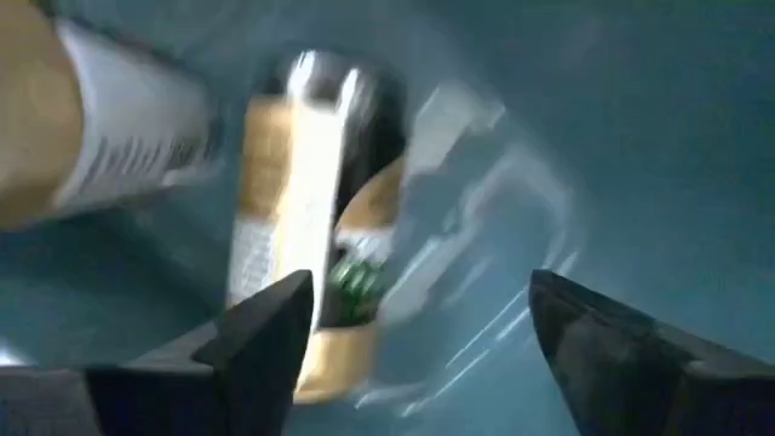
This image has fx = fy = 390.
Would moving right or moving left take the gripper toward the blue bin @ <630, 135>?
right
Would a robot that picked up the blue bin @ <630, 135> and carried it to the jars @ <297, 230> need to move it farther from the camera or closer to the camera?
closer
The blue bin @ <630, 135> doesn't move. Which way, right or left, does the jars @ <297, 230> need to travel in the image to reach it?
right
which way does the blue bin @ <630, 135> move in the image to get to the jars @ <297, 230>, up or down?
down
